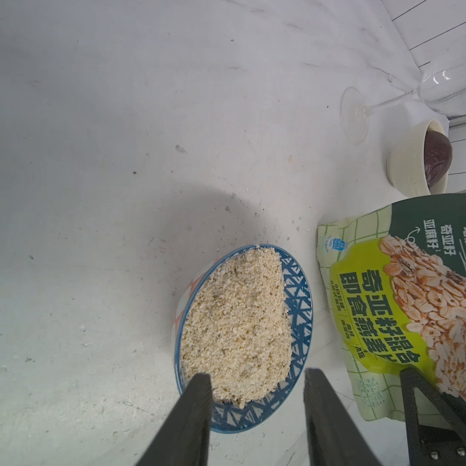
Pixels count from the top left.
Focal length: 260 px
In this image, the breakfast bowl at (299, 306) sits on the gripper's right.
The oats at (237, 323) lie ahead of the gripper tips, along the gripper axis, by 6.4 cm.
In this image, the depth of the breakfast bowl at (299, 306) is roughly 21.9 cm.
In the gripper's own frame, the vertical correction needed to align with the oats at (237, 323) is 3.7 cm down.
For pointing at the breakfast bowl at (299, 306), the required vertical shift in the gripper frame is down.
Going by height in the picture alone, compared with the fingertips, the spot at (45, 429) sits lower.
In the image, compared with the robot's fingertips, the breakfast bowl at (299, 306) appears higher.
